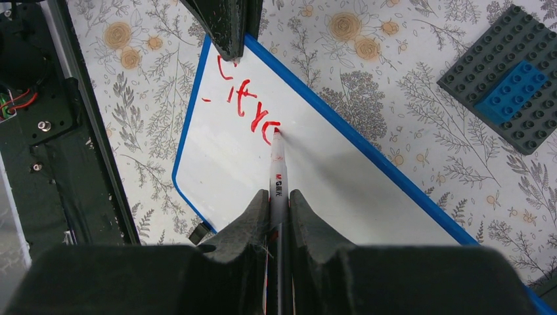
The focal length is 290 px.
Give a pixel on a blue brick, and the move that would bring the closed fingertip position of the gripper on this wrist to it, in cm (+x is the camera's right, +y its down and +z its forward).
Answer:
[509,98], offset (24.3, -8.4, 14.8)

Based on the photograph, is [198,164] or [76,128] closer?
[198,164]

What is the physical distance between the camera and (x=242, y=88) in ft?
0.618

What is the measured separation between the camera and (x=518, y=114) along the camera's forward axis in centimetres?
31.3

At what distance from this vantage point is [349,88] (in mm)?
344

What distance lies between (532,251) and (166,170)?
42.6cm

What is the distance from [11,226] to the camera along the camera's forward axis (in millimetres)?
358

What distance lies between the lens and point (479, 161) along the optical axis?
1.050 ft

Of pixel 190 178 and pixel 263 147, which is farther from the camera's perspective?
pixel 190 178

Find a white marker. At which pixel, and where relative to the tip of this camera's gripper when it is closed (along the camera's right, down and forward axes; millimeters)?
[277, 165], offset (-1, -16, 9)

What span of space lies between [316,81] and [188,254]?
33.8cm

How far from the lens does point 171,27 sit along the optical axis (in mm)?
376

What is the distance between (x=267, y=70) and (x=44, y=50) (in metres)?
0.387

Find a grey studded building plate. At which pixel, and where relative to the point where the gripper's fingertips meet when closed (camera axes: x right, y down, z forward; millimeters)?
(487, 62), offset (238, -132, 175)

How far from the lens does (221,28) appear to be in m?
0.166

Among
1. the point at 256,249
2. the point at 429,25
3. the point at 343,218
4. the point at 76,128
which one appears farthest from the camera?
the point at 76,128

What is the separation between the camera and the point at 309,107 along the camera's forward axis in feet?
0.533

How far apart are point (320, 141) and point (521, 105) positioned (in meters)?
0.267

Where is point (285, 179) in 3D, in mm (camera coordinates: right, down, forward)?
(2, 10, 153)

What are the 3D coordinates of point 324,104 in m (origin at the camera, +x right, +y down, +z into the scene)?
(0.025, -0.032, 0.161)
